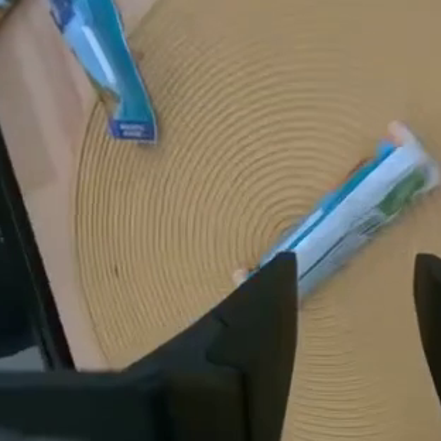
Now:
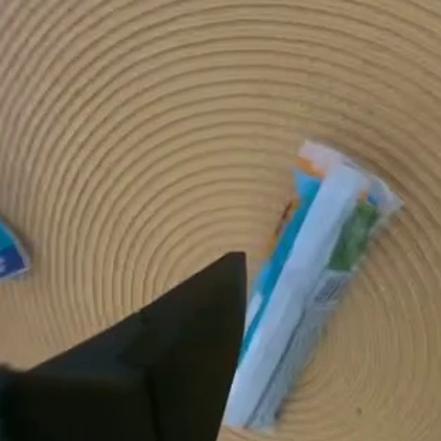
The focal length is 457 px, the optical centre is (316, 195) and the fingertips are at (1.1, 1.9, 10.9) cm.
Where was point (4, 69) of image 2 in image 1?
[203, 5]
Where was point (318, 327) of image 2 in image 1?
[354, 247]
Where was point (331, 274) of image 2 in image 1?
[377, 213]
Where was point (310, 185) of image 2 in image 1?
[385, 150]
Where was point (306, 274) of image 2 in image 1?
[361, 204]
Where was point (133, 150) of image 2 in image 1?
[268, 88]
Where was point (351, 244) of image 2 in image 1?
[399, 197]
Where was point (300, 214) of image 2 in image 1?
[370, 167]
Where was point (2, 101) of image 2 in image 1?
[192, 22]
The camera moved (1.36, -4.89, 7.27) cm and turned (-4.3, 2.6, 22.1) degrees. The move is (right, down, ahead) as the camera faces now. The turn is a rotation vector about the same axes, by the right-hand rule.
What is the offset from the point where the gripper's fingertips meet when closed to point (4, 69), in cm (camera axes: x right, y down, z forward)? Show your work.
Match in image 1: (203, 5)
Lens distortion: small
Without the rotation = (203, 5) rotated by (4.3, -2.6, -22.1) degrees = (104, 25)
Disparity in x = 104 - 4 = 100 px
Pixels from centre = 104 - 316 = -212 px
Depth = (focal length × move right - pixels from centre × move ahead) / disparity = (457 × 1.36 - (-212) × 7.27) / 100 = (621.52 - (-1541.24)) / 100 = 2162.76 / 100 = 21.6 cm
Right of the camera ≈ -14.9 cm
Down from the camera ≈ -6.0 cm
From the fingertips = (right, down, depth) - fingertips = (-14.9, -6.0, 21.6) - (1.1, 1.9, 10.9) = (-16.0, -7.9, 10.7) cm
Between the fingers? no
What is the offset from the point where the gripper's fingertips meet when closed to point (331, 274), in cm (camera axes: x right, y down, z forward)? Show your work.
Match in image 1: (377, 213)
Lens distortion: small
Without the rotation = (377, 213) rotated by (4.3, -2.6, -22.1) degrees = (352, 159)
Disparity in y = 159 - 274 = -115 px
Pixels from centre = 159 - 195 = -36 px
Depth = (focal length × move down - pixels from centre × move ahead) / disparity = (457 × (-4.89) - (-36) × 7.27) / (-115) = (-2234.73 - (-261.72)) / (-115) = -1973.01 / (-115) = 17.2 cm
Right of the camera = (x - centre x) × depth / focal length = (331 - 316) × 17.2 / 457 = 0.6 cm
Down from the camera = (y - centre y) × depth / focal length = (274 - 195) × 17.2 / 457 = 3.0 cm
From the fingertips = (right, down, depth) - fingertips = (0.6, 3.0, 17.2) - (1.1, 1.9, 10.9) = (-0.5, 1.1, 6.3) cm
Between the fingers? no
